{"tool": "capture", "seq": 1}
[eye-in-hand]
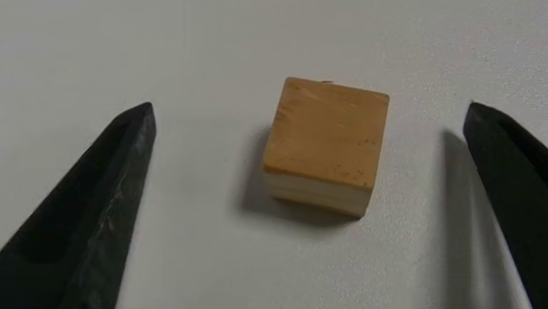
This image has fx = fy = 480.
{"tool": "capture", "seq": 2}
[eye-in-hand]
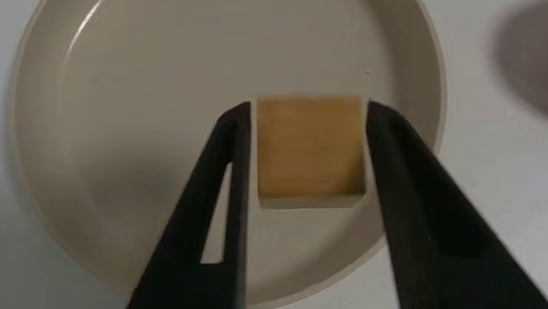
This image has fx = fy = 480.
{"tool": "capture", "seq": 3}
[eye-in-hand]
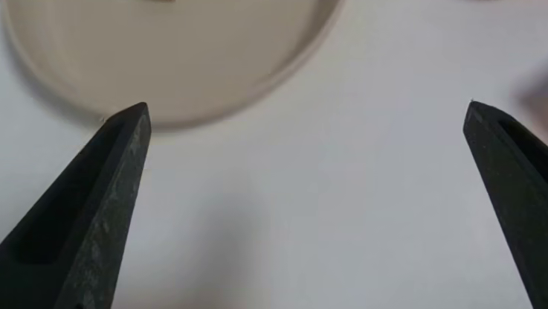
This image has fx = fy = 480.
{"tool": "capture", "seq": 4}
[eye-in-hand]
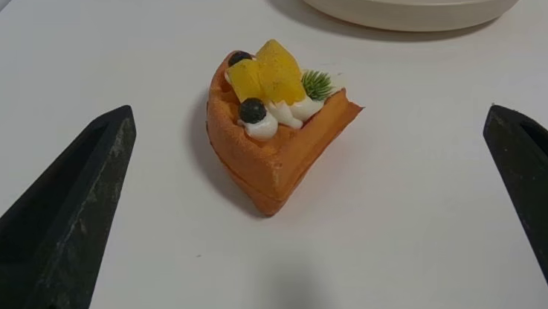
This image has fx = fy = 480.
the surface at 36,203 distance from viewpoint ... 3.3in
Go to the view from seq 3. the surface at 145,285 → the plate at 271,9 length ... 7.1in
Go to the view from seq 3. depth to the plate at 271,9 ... 11.8in
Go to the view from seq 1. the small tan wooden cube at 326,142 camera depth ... 4.5in
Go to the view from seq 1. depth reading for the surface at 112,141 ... 4.0in
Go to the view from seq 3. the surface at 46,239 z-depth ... 3.2in
